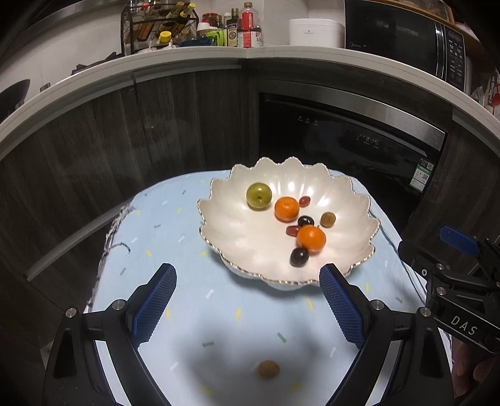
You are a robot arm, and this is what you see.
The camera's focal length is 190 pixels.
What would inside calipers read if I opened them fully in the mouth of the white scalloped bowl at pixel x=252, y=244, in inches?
~10.7 inches
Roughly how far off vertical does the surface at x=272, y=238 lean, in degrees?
~89 degrees
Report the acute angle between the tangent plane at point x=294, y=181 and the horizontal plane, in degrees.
~45 degrees
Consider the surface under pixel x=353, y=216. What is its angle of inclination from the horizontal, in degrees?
~58 degrees
